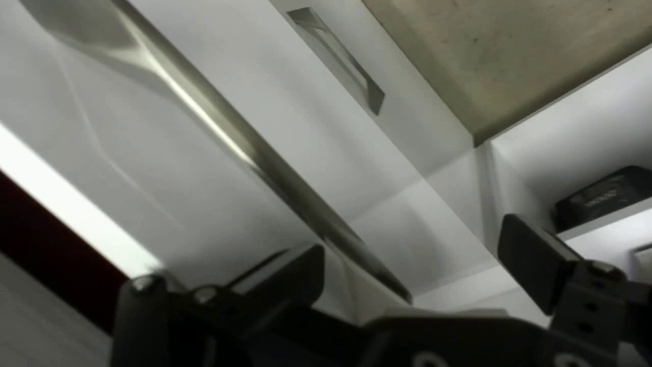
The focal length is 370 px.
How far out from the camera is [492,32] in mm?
178

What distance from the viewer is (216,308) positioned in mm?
98

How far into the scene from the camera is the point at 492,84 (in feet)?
0.627

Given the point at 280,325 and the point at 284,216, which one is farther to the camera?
the point at 284,216

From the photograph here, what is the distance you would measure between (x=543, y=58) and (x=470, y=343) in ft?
0.490

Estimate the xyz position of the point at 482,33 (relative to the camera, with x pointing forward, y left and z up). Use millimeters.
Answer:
(180, -74, 73)

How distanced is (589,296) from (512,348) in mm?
28

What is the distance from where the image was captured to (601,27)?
0.540ft

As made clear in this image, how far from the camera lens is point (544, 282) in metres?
0.130

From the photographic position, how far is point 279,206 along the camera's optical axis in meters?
0.140

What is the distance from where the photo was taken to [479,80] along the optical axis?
7.54 inches

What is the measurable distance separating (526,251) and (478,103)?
9.0cm

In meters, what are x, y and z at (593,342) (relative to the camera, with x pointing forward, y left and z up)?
(0.080, -0.057, -0.034)

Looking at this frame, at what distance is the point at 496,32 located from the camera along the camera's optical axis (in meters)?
0.178

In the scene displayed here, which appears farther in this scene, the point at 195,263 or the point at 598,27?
the point at 598,27

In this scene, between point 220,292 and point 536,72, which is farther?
point 536,72

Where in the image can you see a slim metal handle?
(282, 181)

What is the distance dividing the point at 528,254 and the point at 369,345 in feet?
0.295
